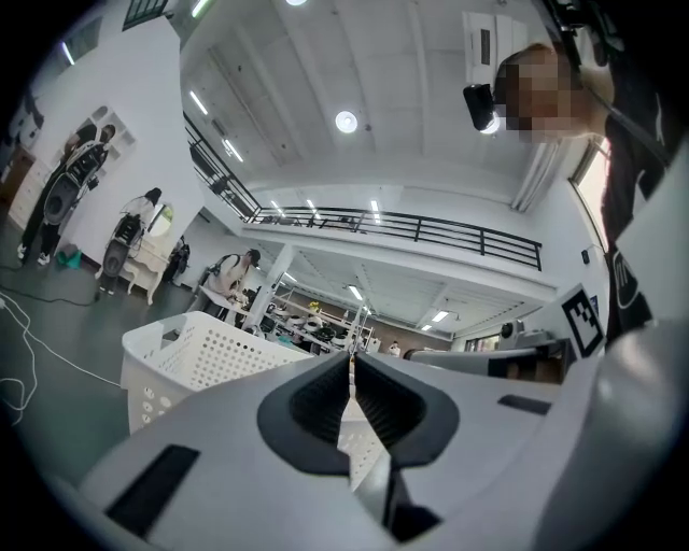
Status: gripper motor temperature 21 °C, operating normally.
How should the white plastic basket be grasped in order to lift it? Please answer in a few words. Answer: By its rim or handle opening.
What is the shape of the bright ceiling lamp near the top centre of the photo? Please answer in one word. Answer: Round
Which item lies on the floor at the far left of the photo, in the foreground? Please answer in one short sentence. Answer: A white cable lies on the floor.
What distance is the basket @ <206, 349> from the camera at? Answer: 0.26 m
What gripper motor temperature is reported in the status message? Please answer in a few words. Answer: 21 °C
